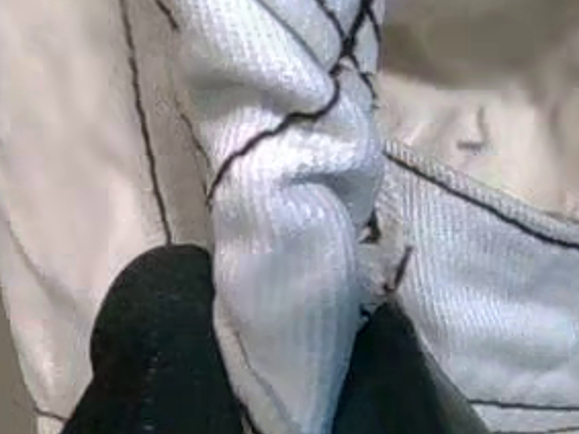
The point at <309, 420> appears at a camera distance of 6.5 cm.
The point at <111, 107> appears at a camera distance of 12.6 cm.
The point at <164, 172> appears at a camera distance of 11.6 cm.
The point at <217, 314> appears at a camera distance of 6.7 cm.
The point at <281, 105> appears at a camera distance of 6.5 cm.
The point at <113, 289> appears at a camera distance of 7.5 cm.
